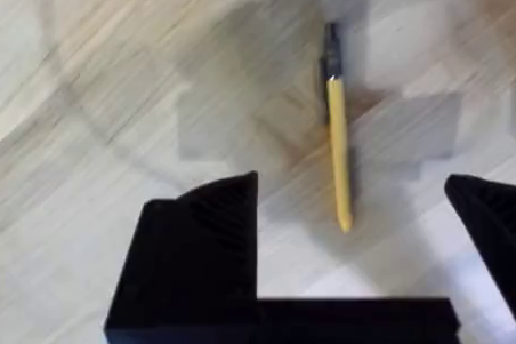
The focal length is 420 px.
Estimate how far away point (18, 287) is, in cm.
31.9
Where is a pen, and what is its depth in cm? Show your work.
Location: (337, 148)
Endpoints: (327, 23), (347, 231)
Size in the image = √((347 - 327)² + (231 - 23)²) = 209 px
Actual size ≈ 14.5 cm
Distance = focal length × actual size / size in the image = 420 × 14.5 / 209 = 29.1 cm
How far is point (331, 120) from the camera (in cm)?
26.8
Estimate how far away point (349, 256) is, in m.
0.316
